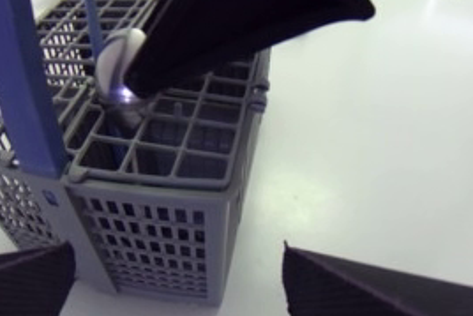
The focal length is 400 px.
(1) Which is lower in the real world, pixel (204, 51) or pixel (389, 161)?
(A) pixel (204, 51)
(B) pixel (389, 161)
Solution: (B)
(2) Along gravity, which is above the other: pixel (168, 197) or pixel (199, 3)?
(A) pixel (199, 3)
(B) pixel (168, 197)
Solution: (A)
